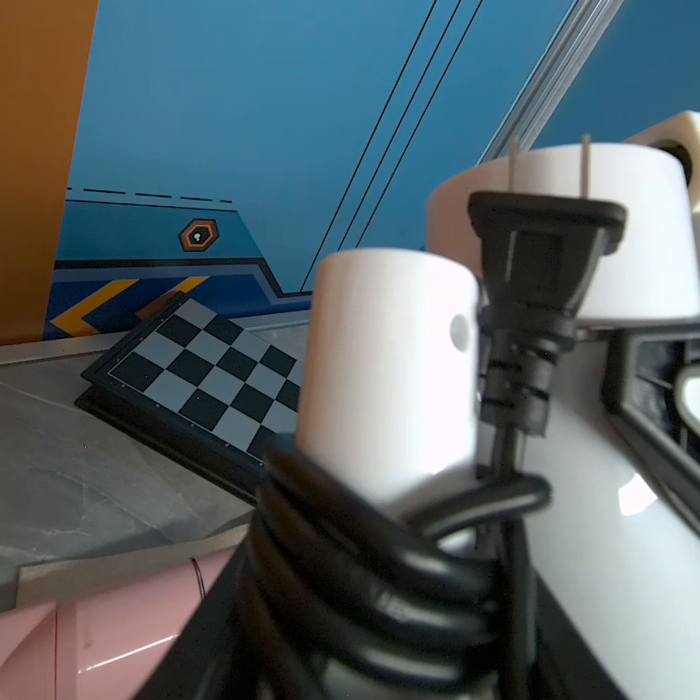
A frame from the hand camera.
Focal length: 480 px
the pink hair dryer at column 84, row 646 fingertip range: 11.1 in
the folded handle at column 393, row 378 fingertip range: 1.7 in
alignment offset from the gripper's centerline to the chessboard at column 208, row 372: left 7.0 in, then down 8.4 in
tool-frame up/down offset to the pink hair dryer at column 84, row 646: down 8.1 in
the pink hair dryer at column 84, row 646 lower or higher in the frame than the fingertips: lower
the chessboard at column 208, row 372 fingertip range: 17.2 in
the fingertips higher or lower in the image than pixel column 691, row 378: lower
